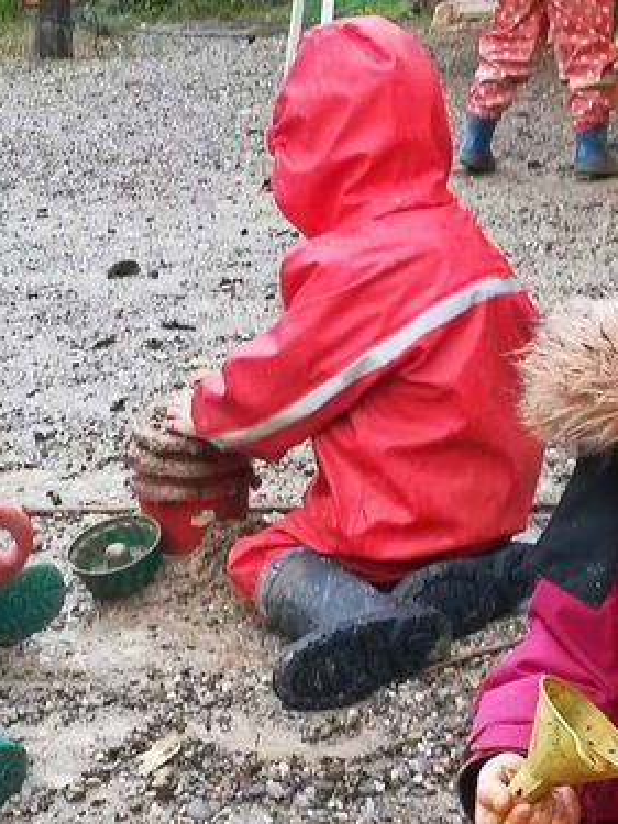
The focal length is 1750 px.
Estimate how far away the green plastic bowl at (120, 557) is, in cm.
352.9
